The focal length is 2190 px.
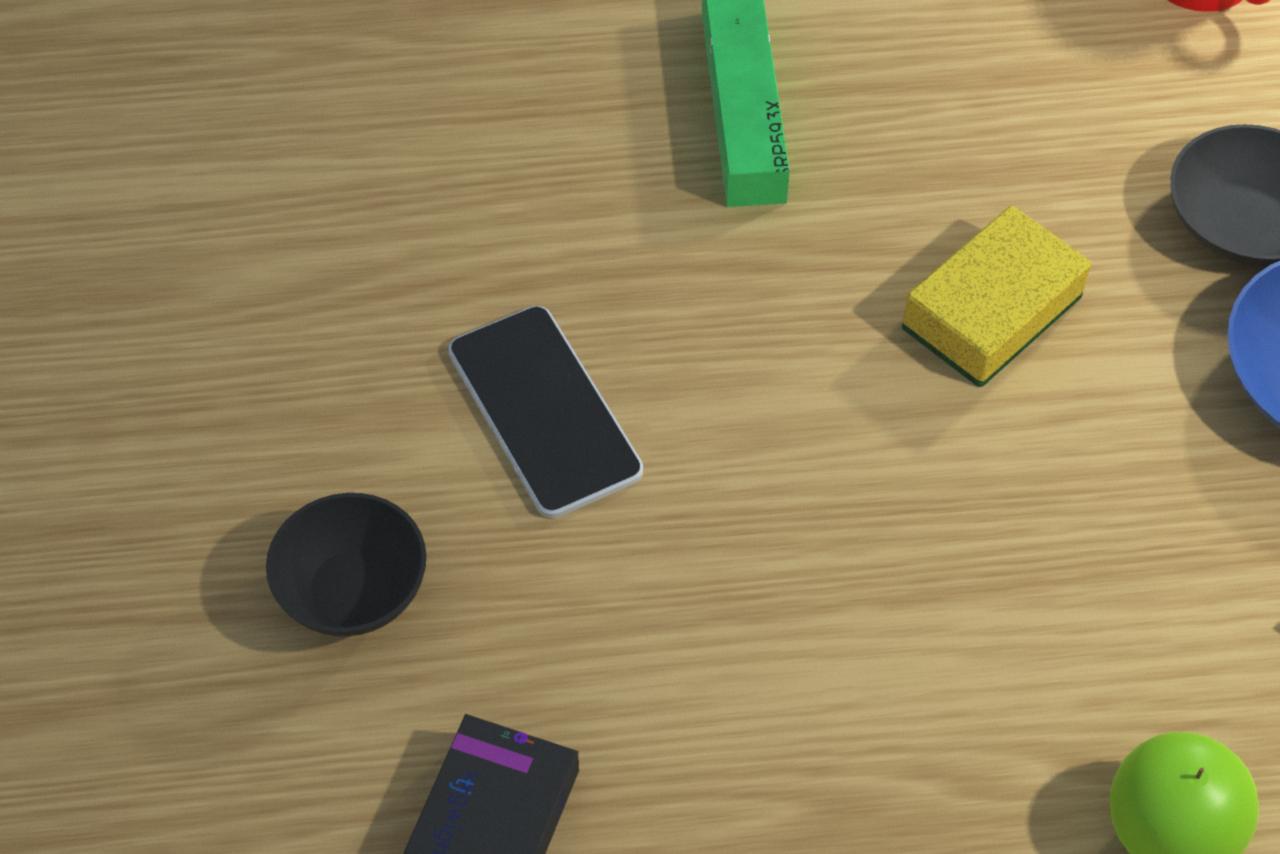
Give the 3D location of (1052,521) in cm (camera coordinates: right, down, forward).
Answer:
(26.5, 6.1, 140.8)

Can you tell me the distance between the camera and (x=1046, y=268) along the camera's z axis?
1.471 meters

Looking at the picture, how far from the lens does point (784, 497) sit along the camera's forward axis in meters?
1.418

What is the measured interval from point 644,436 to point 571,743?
225 mm

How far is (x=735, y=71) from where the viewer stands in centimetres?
157.0

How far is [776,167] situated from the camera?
4.991ft

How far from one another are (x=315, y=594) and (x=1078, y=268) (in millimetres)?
549

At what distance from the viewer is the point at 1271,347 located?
1.475 m

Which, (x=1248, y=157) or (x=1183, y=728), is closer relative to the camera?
(x=1183, y=728)

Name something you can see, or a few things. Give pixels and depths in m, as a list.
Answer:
- bowl [346,564]: 1.386 m
- sponge [995,295]: 1.458 m

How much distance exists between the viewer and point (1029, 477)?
4.680ft

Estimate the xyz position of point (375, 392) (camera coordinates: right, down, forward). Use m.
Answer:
(-0.177, -0.023, 1.463)

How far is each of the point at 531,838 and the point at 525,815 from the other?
0.015 m

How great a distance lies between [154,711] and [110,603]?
0.083m

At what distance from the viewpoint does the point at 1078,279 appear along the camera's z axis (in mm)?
1473

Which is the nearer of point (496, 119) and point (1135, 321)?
point (1135, 321)

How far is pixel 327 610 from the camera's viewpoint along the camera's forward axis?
136.8cm

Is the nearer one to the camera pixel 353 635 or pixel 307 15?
pixel 353 635
